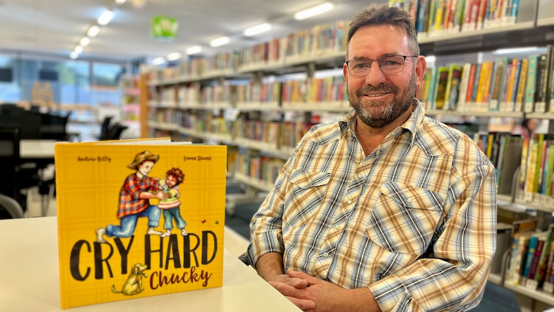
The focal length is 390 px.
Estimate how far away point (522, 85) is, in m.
1.969
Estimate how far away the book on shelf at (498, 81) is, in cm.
206.6
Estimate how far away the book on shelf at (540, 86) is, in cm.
189.5
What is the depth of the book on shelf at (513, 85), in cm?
200.2
